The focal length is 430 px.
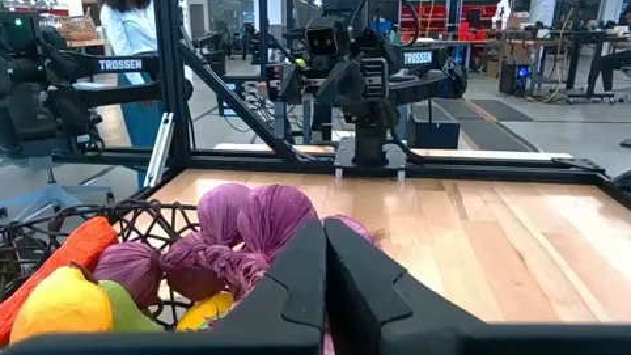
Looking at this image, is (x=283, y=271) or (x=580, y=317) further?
(x=580, y=317)

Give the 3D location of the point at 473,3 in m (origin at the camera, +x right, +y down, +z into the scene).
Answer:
(1.893, -2.102, 5.188)

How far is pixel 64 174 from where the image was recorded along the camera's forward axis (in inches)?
112.69

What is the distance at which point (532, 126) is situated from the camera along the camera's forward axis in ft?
15.04

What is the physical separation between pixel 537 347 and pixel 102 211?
37.2cm

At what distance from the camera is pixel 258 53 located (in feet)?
9.01

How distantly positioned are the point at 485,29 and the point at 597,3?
126.3cm

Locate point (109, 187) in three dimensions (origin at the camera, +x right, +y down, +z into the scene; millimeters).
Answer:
(-1380, 70, 2738)

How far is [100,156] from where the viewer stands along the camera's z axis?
83.2cm

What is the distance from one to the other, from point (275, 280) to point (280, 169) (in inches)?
28.35

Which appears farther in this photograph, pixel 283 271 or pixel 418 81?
pixel 418 81

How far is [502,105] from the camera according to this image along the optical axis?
5350 mm

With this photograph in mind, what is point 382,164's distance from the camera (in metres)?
0.76

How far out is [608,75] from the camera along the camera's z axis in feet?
18.24

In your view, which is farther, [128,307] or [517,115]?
[517,115]

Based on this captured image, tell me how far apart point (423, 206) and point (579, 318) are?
0.883 ft

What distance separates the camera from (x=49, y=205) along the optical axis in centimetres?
256.7

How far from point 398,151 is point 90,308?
2.125ft

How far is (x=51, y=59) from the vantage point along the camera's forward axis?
78.2cm

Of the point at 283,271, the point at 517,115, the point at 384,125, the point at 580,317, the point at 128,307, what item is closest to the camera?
the point at 283,271

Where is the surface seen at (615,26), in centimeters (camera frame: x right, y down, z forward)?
(362.1, -182.3, 530.9)

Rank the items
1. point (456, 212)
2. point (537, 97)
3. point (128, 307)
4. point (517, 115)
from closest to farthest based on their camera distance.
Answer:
point (128, 307), point (456, 212), point (517, 115), point (537, 97)

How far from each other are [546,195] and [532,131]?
411.9cm
